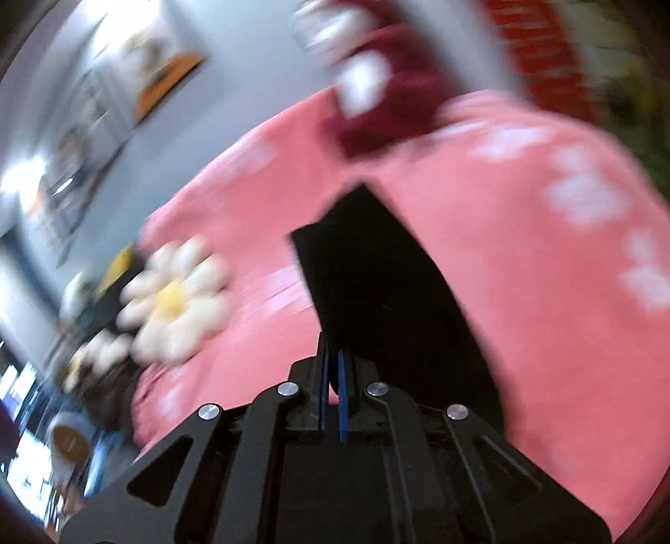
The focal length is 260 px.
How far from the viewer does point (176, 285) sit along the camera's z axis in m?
0.89

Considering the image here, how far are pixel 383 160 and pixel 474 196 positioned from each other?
0.42 metres

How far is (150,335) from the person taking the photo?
74.7cm

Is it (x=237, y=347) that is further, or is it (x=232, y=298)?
(x=232, y=298)

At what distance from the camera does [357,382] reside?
89 mm

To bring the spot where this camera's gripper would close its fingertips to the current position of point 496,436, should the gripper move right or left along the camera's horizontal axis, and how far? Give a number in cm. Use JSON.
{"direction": "right", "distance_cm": 4.7}

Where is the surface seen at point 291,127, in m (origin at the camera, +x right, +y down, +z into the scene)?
(-0.146, -0.487, 0.764)

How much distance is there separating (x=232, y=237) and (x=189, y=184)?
34.1 cm

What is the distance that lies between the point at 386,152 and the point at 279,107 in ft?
1.75

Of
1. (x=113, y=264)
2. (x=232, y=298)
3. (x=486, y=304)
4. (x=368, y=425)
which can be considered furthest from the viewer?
(x=113, y=264)

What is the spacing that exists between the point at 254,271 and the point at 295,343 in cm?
42.7

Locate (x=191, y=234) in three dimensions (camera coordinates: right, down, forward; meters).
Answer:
(-0.611, -0.161, 0.975)

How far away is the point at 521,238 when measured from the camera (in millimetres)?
259

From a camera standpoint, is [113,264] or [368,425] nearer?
[368,425]

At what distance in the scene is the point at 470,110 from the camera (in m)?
0.39

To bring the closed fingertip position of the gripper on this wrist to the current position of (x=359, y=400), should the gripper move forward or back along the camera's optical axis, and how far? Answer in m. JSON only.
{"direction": "back", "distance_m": 0.049}

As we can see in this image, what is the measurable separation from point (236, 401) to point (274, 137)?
80.4 centimetres

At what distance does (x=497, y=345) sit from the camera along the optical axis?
0.893ft

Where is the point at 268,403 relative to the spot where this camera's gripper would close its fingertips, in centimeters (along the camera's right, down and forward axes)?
(-2.2, 0.5, -5.8)

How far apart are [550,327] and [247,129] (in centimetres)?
115.1

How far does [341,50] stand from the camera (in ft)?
1.76

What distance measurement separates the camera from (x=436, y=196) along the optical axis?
430mm

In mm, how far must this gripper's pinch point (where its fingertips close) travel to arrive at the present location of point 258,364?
462

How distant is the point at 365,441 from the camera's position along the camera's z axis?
2.54 inches

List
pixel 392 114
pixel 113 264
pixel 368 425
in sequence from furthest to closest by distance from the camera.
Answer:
pixel 113 264 > pixel 392 114 > pixel 368 425

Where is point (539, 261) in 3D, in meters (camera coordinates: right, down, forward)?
(0.242, -0.013, 0.235)
